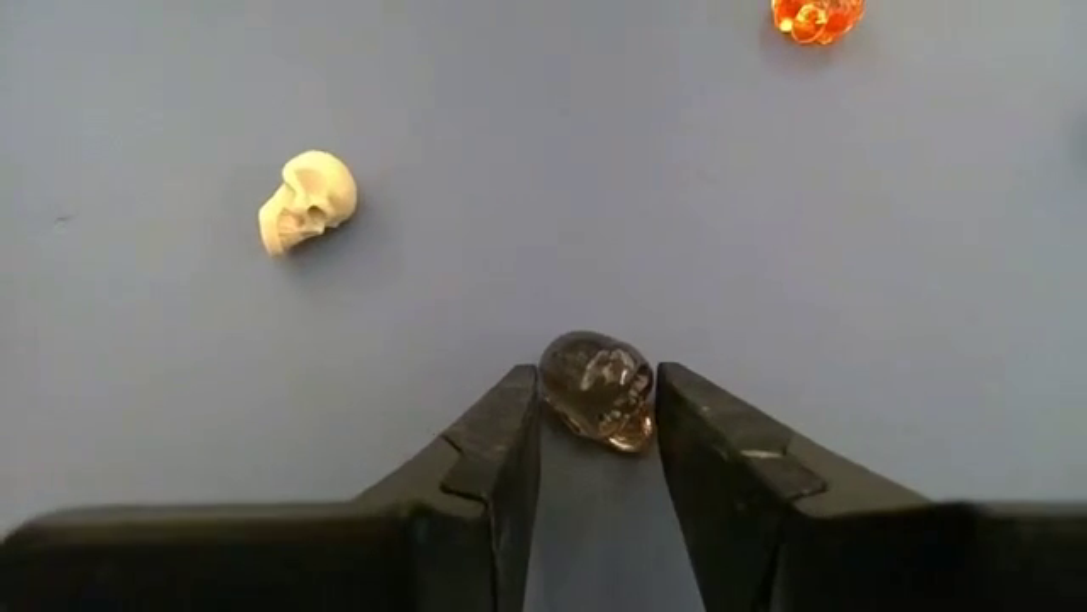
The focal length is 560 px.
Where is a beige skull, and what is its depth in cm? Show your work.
Pixel: (311, 204)
Endpoints: (259, 220), (350, 174)
Apparent size = sqrt((350 - 259)**2 + (220 - 174)**2) = 102 px
True size ~ 2.1 cm
Depth = focal length * true size / apparent size = 560 * 2.1 / 102 = 11.5 cm
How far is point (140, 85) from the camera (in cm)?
14.3
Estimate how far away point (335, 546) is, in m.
0.04
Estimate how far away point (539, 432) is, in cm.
10.6
